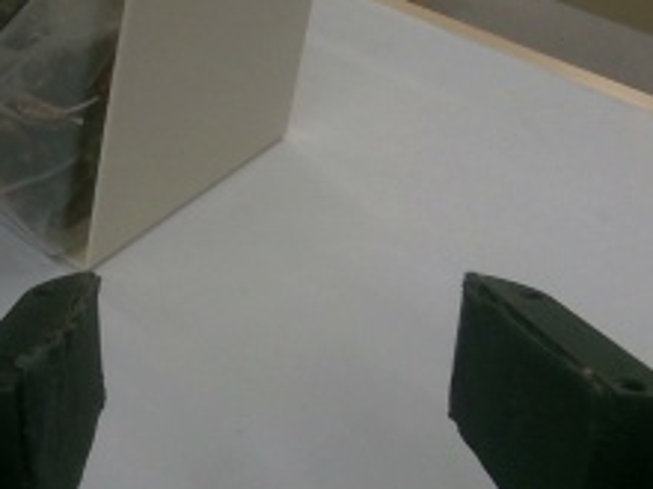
Input: how far away is the box @ 185,63 from the camera in this shot
Report lengths in cm. Number only.
Output: 20.7
Input: Of pixel 378,220 and pixel 19,155, which lies nearer to the camera?
Output: pixel 19,155
Input: does pixel 583,167 sit further than 50 centimeters away from the lens
(Y/N)
Output: N
Input: What distance is pixel 541,140 from the camera at, in cm? Number only.
Output: 34.8
Input: In terms of depth, which comes first from the camera: pixel 108,220 or pixel 532,256?
Output: pixel 108,220
Input: The box @ 185,63 and pixel 108,220: distance, in cm? Number only.
Output: 5.8
Input: Estimate how far from the lens pixel 158,1 is. Report lengths in cm. Number only.
Output: 18.2
